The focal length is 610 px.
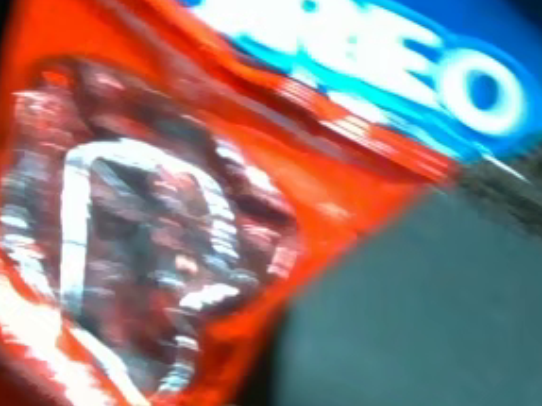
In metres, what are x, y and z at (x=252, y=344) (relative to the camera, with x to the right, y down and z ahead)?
(-0.005, 0.039, 0.166)

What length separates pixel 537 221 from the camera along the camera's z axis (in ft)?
0.432

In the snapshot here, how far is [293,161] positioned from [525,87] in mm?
48

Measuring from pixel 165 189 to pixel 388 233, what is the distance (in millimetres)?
64

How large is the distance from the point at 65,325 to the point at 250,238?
0.192 feet

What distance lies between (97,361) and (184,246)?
0.043 meters

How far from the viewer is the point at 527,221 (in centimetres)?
13.3

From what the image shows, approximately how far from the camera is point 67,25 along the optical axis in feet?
0.473

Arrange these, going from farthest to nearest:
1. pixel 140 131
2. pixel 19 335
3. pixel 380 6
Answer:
1. pixel 19 335
2. pixel 140 131
3. pixel 380 6

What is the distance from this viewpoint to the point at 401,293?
0.177 m

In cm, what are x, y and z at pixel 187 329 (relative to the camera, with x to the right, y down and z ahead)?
(-2.2, 3.2, 15.5)

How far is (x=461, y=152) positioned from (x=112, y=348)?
9.8cm

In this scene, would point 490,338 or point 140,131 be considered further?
point 490,338

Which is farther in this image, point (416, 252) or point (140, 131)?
point (416, 252)

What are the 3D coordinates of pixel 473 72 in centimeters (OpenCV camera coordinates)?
(3.8, -2.5, 12.3)

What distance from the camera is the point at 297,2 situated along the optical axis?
5.08 inches

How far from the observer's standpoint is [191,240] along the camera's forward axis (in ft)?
0.488

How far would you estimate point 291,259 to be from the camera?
0.485ft

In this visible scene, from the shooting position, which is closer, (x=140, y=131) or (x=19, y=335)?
(x=140, y=131)

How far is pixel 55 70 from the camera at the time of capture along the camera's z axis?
147 mm

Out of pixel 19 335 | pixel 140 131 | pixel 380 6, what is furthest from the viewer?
pixel 19 335

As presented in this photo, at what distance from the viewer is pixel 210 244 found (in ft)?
0.487

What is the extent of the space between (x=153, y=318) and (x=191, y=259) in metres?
0.019
